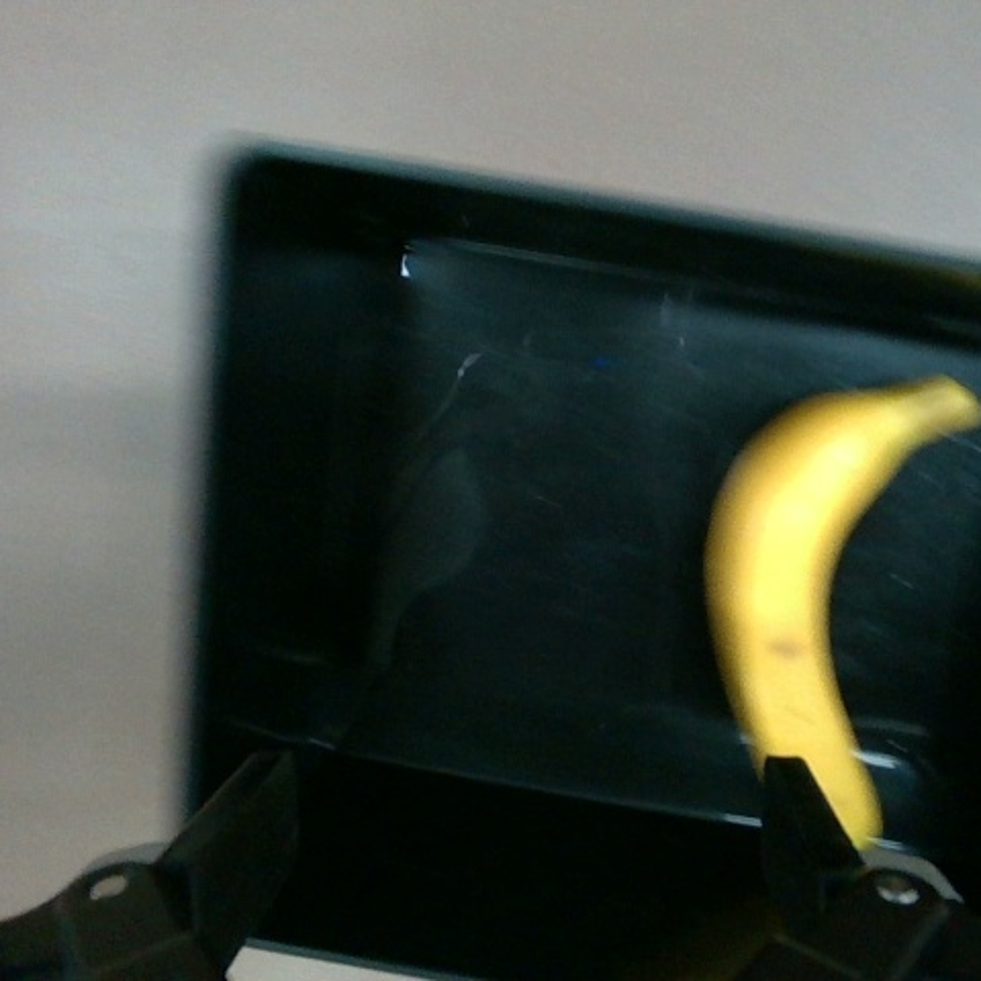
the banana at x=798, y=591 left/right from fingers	Right 8.8 centimetres
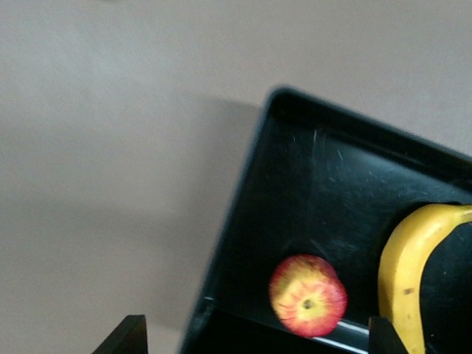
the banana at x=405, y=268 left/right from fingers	Right 12.9 centimetres
